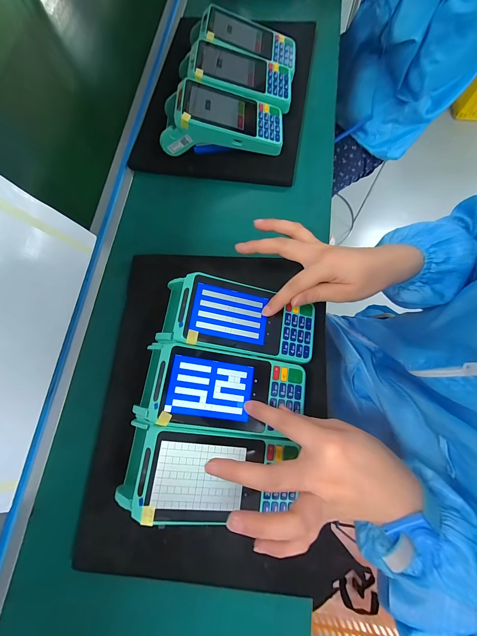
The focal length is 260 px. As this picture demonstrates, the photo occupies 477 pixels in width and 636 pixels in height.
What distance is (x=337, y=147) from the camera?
2.227ft

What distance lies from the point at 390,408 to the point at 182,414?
0.271 meters

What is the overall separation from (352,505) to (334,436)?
0.161 feet

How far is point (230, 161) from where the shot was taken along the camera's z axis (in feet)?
1.237

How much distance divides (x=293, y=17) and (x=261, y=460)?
2.281ft

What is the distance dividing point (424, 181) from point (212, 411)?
1.898 meters

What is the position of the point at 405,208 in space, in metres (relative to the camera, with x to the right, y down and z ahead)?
(1.065, -0.699, 1.655)

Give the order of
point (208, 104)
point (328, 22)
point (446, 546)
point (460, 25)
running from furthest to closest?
1. point (328, 22)
2. point (460, 25)
3. point (208, 104)
4. point (446, 546)

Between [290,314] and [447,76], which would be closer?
[290,314]

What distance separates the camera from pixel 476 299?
257mm

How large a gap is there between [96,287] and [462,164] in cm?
191.2

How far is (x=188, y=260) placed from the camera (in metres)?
0.340

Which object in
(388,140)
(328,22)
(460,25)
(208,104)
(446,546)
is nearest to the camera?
(446,546)

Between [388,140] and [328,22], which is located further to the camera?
[388,140]

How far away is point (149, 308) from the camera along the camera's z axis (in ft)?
1.042

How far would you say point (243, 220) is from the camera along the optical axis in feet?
1.261

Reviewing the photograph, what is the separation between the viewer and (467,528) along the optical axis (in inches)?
7.77

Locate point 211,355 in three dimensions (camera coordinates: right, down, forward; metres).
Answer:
(-0.027, 0.037, 0.255)

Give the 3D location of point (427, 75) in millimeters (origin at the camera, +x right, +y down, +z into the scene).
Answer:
(354, -455, 486)

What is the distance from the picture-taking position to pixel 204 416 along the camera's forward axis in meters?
0.240

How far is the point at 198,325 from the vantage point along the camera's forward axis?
0.258 m

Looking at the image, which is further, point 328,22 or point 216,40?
point 328,22

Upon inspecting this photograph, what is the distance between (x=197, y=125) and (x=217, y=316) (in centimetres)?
26.0
